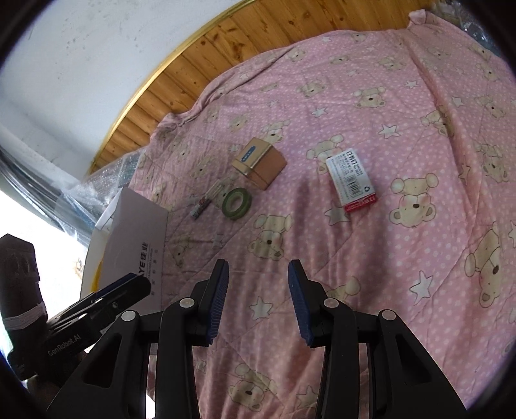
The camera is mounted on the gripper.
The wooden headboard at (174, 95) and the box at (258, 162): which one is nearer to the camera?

box

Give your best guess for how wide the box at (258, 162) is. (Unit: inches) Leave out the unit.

2.3

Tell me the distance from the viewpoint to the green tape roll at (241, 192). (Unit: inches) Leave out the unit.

11.5

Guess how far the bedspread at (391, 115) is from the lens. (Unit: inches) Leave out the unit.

7.8

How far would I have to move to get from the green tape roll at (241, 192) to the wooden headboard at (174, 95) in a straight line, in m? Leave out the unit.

0.515

